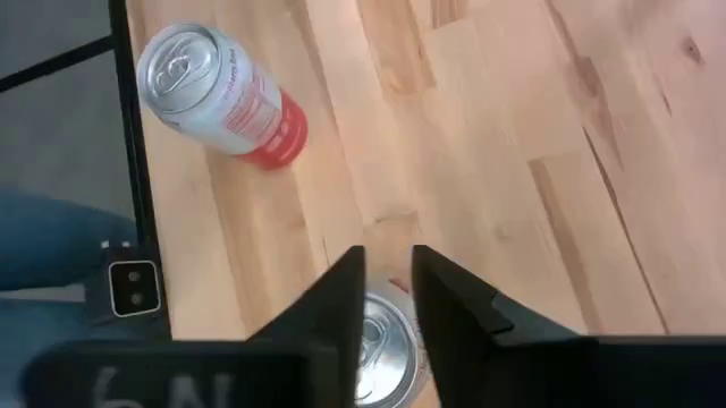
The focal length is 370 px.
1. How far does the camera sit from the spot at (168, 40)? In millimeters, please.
The depth is 207 mm.
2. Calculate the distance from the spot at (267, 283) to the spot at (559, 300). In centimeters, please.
21.9 cm or so.
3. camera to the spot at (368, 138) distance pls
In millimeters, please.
The depth is 299 mm.
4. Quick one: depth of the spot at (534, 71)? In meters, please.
Roughly 0.277 m from the viewpoint.
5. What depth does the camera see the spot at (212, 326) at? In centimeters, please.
30.7 cm or so.
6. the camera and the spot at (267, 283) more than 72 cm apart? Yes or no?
no
